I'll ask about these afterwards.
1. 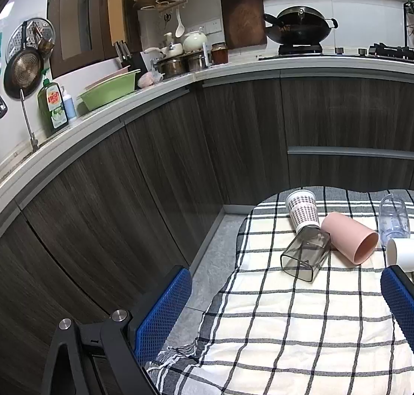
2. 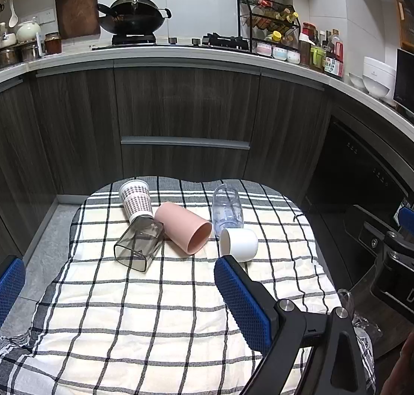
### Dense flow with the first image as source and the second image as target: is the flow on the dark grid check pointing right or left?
left

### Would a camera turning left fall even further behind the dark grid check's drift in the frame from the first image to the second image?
no

